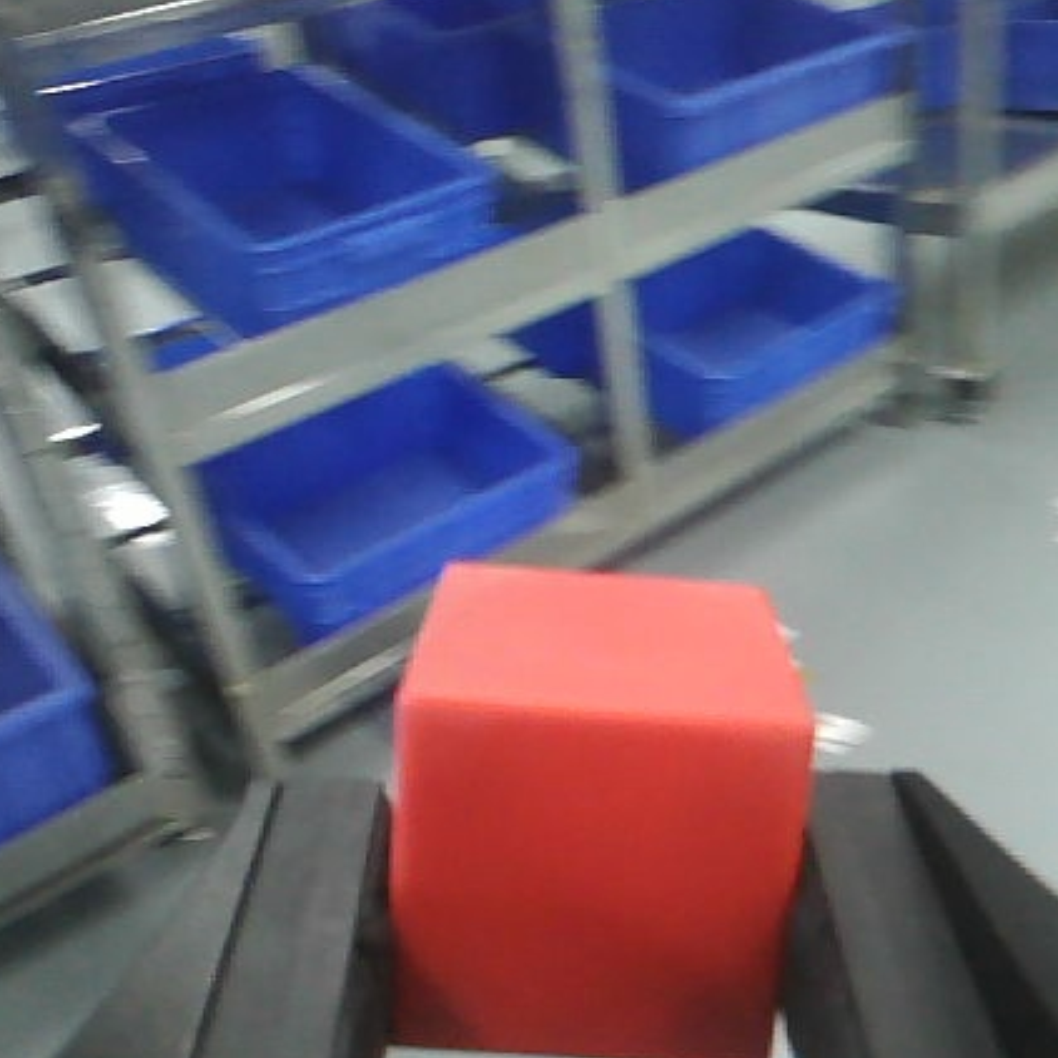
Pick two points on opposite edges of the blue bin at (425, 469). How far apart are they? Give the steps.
Actual span ≈ 44.1 cm
Endpoints: (236, 564), (532, 416)
Apparent span = √((532 - 236)² + (564 - 416)²) = 331 px
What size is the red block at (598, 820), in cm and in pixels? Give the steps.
Actual span ≈ 4.4 cm
Endpoints: (583, 1054), (614, 579)
Apparent span = √((614 - 583)² + (1054 - 579)²) = 476 px
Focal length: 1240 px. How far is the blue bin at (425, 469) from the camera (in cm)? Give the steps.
Distance from the camera = focal length × actual span / apparent span = 1240 × 44.1 / 331 = 165.2 cm
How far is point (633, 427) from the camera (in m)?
1.794
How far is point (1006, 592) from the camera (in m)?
1.729
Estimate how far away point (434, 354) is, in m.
1.515
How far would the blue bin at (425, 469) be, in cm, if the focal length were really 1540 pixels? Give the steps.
Distance from the camera = focal length × actual span / apparent span = 1540 × 44.1 / 331 = 205.2 cm
